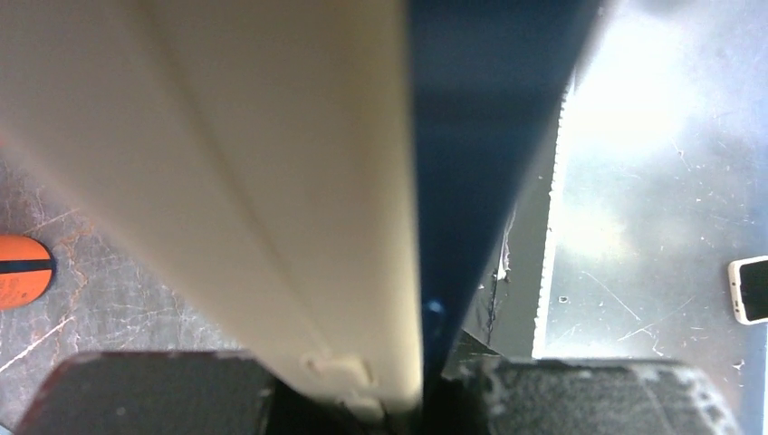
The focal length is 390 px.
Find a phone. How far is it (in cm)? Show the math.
Position in the image: (747, 271)
Opposite edges: (748, 258), (748, 323)
Span in the image = 323 - 258 = 65 px
True span ≈ 8.4 cm
Distance from the camera = focal length * true span / span in the image = 390 * 8.4 / 65 = 50.4 cm
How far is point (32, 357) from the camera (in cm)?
30.7
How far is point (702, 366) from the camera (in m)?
0.480
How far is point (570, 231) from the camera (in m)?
0.441
